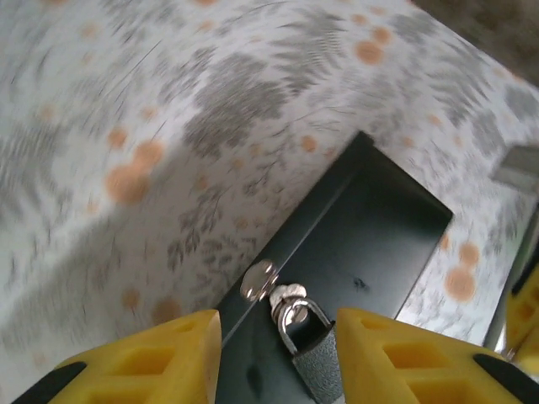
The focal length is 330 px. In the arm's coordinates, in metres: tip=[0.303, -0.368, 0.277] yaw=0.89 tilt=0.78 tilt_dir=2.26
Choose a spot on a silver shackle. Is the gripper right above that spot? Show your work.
Silver shackle: pixel (305, 347)
Going straight down, the gripper lands at: (247, 315)
Gap right in the picture ~ 0.030 m
Gap up in the picture ~ -0.016 m
Picture right, in the arm's axes = (cos(yaw), sin(yaw)) = (cos(0.89), sin(0.89)) = (0.629, 0.777)
Picture up, in the arm's axes = (-sin(yaw), cos(yaw)) = (-0.777, 0.629)
Move = gap right * picture right + gap up * picture up = 0.030 * (0.629, 0.777) + (-0.016) * (-0.777, 0.629) = (0.031, 0.013) m
New position = tip + move = (0.303, -0.368) + (0.031, 0.013) = (0.334, -0.355) m
Length of the move = sqrt(0.031**2 + 0.013**2) = 0.034 m
Lined up (within 0.02 m)? 0.034 >= 0.02, so no
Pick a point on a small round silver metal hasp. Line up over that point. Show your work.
Small round silver metal hasp: pixel (258, 280)
Going straight down, the gripper lands at: (247, 315)
Gap right in the picture ~ 0.005 m
Gap up in the picture ~ 0.017 m
Picture right, in the arm's axes = (cos(yaw), sin(yaw)) = (cos(0.89), sin(0.89)) = (0.629, 0.777)
Picture up, in the arm's axes = (-sin(yaw), cos(yaw)) = (-0.777, 0.629)
Move = gap right * picture right + gap up * picture up = 0.005 * (0.629, 0.777) + 0.017 * (-0.777, 0.629) = (-0.010, 0.015) m
New position = tip + move = (0.303, -0.368) + (-0.010, 0.015) = (0.293, -0.353) m
Length of the move = sqrt((-0.010)**2 + 0.015**2) = 0.018 m
Lined up already (within 0.02 m)? 0.018 < 0.02, so yes
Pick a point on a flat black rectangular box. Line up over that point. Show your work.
Flat black rectangular box: pixel (379, 228)
Going straight down, the gripper lands at: (247, 315)
Gap right in the picture ~ 0.079 m
Gap up in the picture ~ 0.049 m
Picture right, in the arm's axes = (cos(yaw), sin(yaw)) = (cos(0.89), sin(0.89)) = (0.629, 0.777)
Picture up, in the arm's axes = (-sin(yaw), cos(yaw)) = (-0.777, 0.629)
Move = gap right * picture right + gap up * picture up = 0.079 * (0.629, 0.777) + 0.049 * (-0.777, 0.629) = (0.012, 0.092) m
New position = tip + move = (0.303, -0.368) + (0.012, 0.092) = (0.315, -0.276) m
Length of the move = sqrt(0.012**2 + 0.092**2) = 0.093 m
Lined up already (within 0.02 m)? 0.093 >= 0.02, so no
